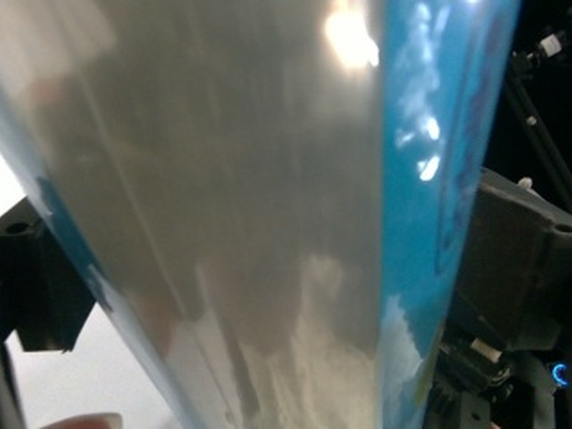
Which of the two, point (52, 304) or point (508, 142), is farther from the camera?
point (508, 142)

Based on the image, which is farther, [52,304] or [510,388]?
[510,388]

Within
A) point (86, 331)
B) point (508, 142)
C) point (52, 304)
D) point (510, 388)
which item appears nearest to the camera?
point (52, 304)

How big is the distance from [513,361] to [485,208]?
11.7 cm

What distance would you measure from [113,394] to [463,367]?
0.18 meters

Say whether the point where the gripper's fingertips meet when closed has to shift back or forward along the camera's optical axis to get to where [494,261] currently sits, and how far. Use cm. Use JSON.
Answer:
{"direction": "back", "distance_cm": 2.5}

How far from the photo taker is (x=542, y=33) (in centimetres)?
101.8

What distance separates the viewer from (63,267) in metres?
0.07

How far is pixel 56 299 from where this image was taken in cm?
7.2

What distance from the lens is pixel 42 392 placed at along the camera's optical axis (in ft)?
0.61

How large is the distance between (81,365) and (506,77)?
1.16m

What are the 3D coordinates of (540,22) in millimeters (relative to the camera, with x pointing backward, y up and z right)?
(-1015, 476, 626)

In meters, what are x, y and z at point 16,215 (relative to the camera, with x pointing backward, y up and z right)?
(-0.071, 0.000, -0.052)

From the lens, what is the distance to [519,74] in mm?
1028

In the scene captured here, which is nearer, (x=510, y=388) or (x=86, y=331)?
(x=510, y=388)

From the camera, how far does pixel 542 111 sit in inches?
41.24

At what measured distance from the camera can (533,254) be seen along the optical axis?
7.5cm

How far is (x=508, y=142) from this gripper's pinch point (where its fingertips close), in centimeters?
116.5

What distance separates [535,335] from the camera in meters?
0.08

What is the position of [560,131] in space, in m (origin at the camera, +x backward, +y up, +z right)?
(-1.049, 0.212, 0.695)

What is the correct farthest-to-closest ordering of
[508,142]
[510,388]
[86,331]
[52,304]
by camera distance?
[508,142] > [86,331] > [510,388] > [52,304]

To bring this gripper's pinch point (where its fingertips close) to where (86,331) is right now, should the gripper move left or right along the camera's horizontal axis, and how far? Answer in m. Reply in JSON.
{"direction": "left", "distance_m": 0.112}

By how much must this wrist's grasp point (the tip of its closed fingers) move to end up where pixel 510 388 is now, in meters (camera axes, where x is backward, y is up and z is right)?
(-0.057, -0.075, 0.096)

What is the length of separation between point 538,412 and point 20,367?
0.23 metres

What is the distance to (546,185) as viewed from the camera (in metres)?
1.08
